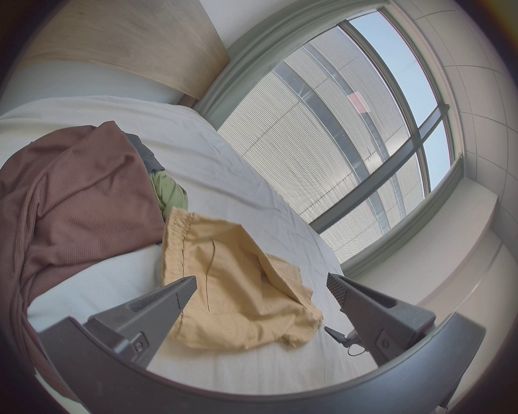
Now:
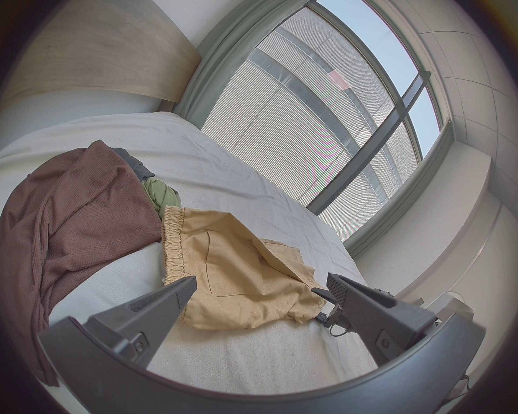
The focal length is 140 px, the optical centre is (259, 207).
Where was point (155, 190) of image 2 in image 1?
[163, 186]
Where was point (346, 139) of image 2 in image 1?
[356, 161]
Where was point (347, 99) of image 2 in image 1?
[363, 122]
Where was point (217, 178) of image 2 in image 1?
[226, 183]
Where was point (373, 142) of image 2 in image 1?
[384, 170]
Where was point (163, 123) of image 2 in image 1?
[180, 118]
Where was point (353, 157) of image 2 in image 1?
[362, 182]
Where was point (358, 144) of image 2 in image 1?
[368, 169]
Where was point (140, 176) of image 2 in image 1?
[149, 168]
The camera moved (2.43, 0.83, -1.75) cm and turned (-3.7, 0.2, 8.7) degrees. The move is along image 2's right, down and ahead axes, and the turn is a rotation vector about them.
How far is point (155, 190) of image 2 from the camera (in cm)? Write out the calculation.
Match in image 1: (163, 186)
Lens distortion: too large to triangulate
Estimated depth ~ 23.7 cm
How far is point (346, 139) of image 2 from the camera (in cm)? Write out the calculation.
Match in image 1: (356, 161)
Lens distortion: too large to triangulate
Estimated depth ~ 115.7 cm
